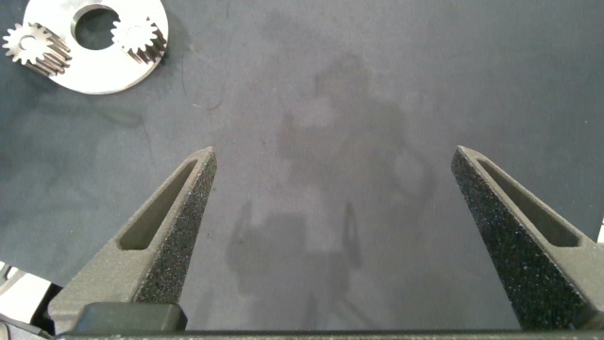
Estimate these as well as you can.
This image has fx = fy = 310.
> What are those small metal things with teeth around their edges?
They are small metal gears.
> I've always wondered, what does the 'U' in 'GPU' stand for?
Unit
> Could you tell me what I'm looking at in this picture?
A gripper's two dark, speckled fingers reach over a dark grey surface, with a round metal plate carrying small gears in the upper left corner.
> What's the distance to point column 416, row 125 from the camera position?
34 centimetres
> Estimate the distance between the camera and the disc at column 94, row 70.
31 centimetres
